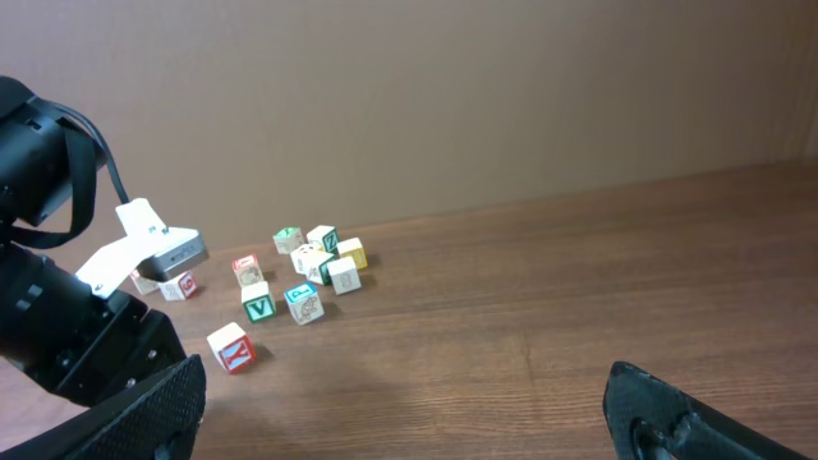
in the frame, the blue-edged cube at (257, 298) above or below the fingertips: above
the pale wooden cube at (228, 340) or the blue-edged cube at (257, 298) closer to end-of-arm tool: pale wooden cube
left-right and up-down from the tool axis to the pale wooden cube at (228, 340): left by 6.5 inches / down by 7.1 inches
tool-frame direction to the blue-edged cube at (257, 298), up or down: down
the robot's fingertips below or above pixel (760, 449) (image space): above
